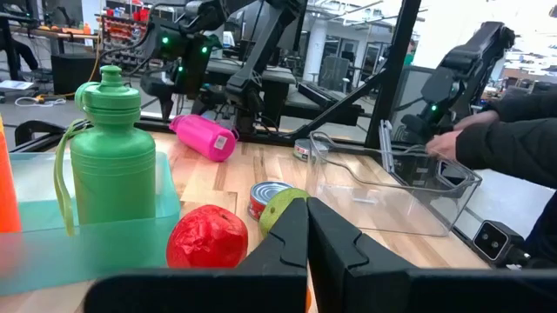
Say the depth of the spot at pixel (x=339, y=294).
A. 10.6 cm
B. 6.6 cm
B.
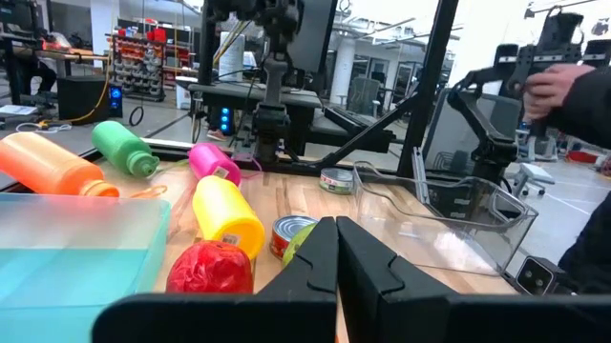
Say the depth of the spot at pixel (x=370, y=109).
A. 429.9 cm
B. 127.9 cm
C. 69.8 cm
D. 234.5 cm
A.
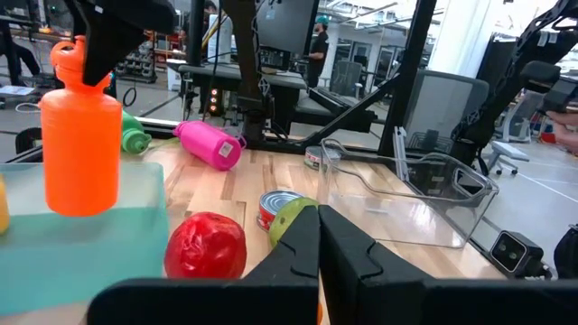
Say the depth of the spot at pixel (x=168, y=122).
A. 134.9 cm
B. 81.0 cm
B.
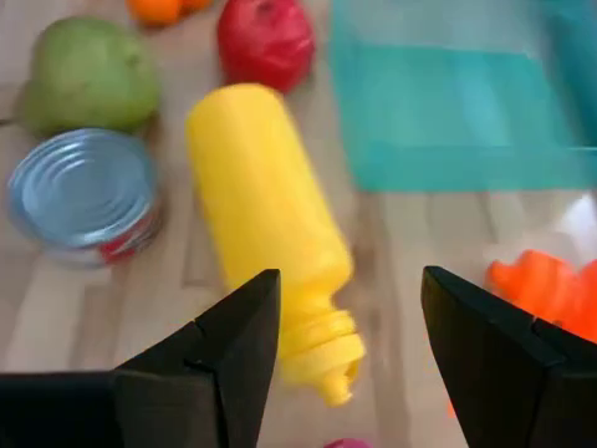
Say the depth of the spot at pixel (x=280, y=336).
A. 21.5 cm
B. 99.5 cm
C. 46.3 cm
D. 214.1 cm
A.
